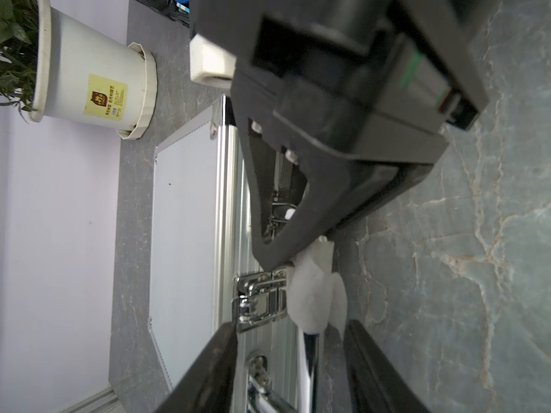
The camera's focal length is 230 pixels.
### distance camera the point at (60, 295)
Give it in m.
0.520

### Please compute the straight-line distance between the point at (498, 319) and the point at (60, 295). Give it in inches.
28.1

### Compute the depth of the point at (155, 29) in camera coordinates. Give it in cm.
42.8

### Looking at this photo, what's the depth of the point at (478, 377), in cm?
13.5

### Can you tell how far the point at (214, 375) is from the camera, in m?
0.071

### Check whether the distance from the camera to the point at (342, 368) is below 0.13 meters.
no

